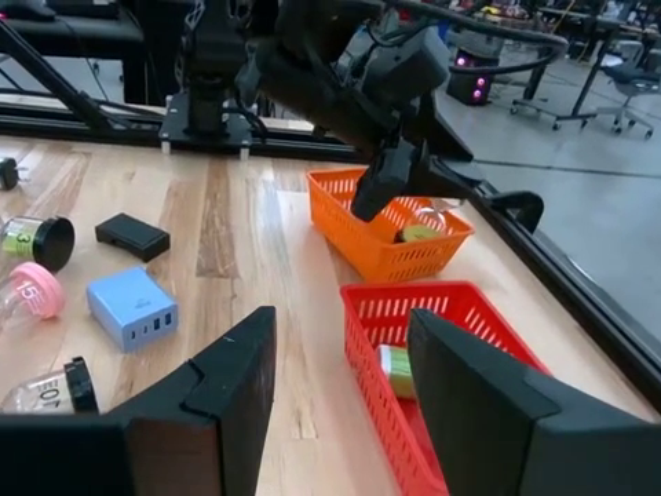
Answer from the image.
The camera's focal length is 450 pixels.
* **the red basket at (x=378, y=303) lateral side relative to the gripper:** Right.
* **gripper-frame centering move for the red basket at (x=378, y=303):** 5 cm to the right, 10 cm down.
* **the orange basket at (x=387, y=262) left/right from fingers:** 7 cm to the right.
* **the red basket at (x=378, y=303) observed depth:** 33 cm.
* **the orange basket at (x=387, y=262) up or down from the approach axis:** Down.
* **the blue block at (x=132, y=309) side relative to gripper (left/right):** Left.
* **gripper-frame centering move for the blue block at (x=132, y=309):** 13 cm to the left, 10 cm down.
